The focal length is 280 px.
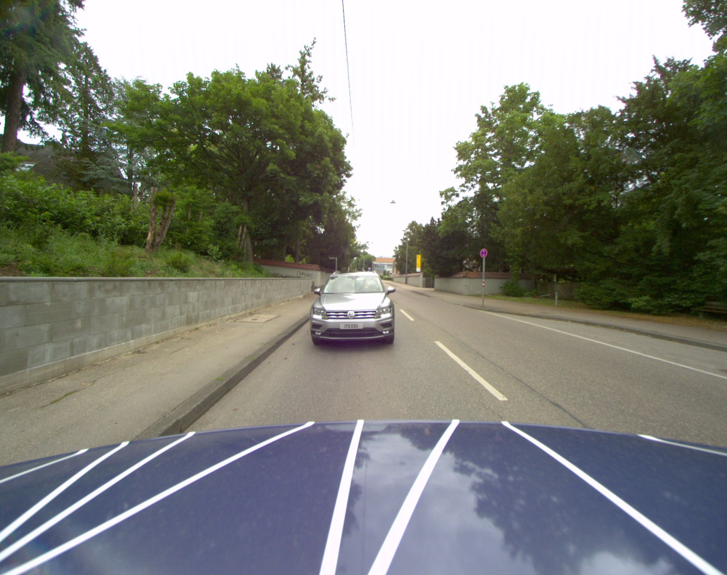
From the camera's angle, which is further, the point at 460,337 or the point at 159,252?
the point at 159,252

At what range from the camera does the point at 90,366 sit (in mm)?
4043

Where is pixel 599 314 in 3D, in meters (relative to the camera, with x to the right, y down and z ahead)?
(10.56, 1.18, 12.80)

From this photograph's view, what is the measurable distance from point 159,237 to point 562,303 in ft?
70.0

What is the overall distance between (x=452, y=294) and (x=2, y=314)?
2482 centimetres

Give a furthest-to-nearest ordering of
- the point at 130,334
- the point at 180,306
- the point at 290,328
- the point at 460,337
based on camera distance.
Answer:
the point at 290,328 > the point at 460,337 > the point at 180,306 > the point at 130,334

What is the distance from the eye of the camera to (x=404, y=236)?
62.5 m

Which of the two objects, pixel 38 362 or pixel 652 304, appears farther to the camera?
pixel 652 304

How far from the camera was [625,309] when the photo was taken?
43.9 ft

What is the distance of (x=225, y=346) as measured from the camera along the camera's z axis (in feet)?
19.4

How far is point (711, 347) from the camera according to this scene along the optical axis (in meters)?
6.96

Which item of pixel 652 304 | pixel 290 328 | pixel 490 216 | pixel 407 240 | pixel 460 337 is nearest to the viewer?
pixel 460 337

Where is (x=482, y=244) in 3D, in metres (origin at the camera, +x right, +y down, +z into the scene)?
(10.75, -3.90, 25.54)

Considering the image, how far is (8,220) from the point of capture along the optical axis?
580 cm

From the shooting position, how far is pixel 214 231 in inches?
506

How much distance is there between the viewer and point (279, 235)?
18.9m

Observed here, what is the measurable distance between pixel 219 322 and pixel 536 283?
2398cm

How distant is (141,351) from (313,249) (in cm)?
2201

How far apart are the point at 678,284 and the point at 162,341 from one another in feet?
57.4

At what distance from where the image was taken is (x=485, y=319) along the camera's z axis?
10.9m

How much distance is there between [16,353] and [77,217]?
21.3ft

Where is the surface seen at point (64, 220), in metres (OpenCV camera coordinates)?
(-7.63, -1.70, 7.06)

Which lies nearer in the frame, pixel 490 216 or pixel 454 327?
pixel 454 327
